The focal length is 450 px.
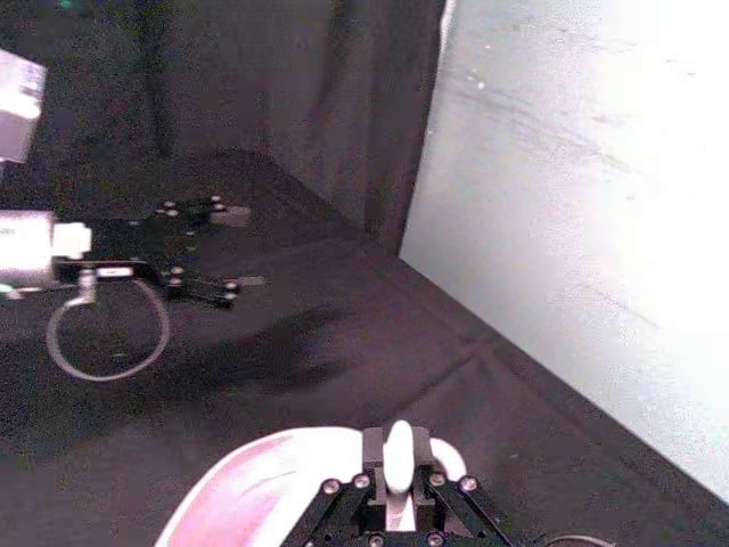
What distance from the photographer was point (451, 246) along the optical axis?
938 millimetres

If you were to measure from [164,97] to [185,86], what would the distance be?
37 mm

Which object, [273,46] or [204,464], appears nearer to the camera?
[204,464]

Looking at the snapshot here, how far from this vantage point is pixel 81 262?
0.325 metres

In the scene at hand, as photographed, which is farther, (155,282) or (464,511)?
(155,282)

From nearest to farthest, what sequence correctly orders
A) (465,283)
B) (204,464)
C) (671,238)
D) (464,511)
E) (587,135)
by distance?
(464,511)
(204,464)
(671,238)
(587,135)
(465,283)

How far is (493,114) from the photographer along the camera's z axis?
779 millimetres

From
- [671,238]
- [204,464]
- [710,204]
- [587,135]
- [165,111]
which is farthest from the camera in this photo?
[165,111]

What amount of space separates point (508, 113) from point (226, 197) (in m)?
0.487

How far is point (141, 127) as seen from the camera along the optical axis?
0.716 m

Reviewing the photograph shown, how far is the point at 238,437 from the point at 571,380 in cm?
65.8

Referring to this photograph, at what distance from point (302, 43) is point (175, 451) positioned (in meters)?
0.673

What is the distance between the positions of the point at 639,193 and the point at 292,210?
508 millimetres

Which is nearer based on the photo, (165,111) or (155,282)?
(155,282)

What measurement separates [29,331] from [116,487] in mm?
194

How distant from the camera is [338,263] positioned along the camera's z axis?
1.934ft

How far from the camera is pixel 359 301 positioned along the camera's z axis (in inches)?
20.90

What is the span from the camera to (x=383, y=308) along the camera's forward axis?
1.729 ft

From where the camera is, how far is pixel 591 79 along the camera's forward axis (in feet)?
2.108

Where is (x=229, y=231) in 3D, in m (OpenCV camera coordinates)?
(-0.183, -0.058, 0.612)

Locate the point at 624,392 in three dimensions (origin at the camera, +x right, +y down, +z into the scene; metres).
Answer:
(0.435, 0.197, 0.741)

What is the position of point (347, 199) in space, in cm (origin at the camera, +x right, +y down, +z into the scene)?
(-3.4, -16.0, 96.8)

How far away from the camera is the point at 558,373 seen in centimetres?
82.7
